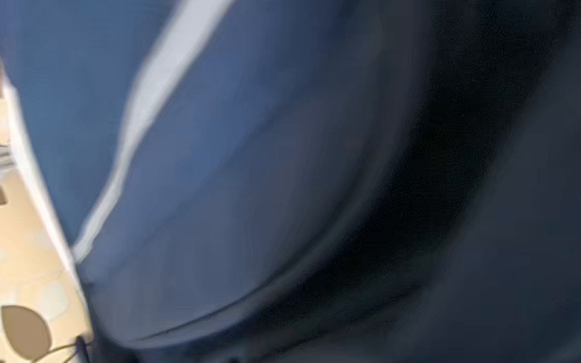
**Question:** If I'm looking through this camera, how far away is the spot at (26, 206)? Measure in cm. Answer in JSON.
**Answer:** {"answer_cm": 72.9}

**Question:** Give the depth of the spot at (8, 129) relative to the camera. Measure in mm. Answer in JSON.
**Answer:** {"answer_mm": 704}

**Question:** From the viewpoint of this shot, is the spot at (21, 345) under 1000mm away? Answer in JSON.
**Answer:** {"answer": true}

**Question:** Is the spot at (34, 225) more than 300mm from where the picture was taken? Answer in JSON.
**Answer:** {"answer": true}

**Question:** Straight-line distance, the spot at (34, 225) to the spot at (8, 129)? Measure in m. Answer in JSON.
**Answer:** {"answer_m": 0.188}

